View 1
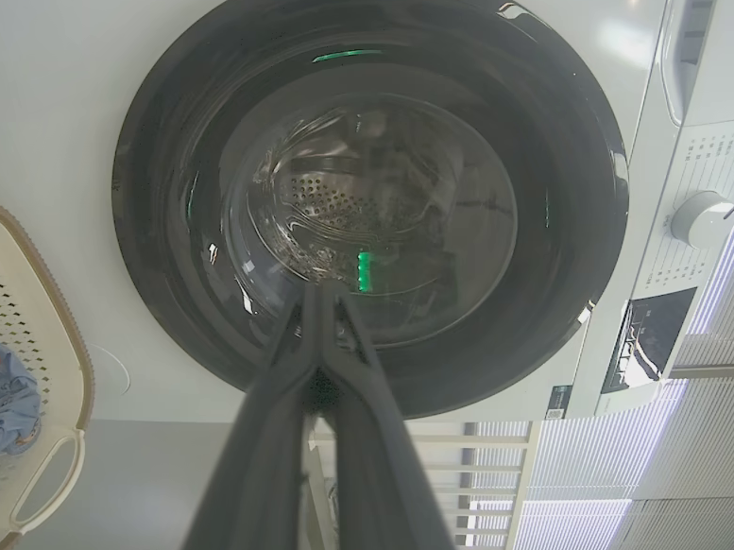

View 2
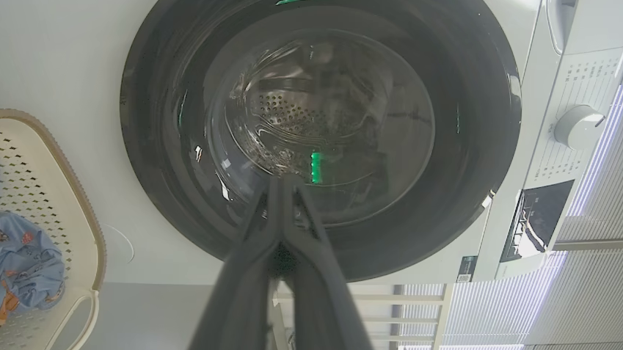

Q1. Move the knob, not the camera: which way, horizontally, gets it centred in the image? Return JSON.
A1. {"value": "left"}

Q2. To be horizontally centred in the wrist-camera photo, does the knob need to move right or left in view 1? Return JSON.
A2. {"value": "left"}

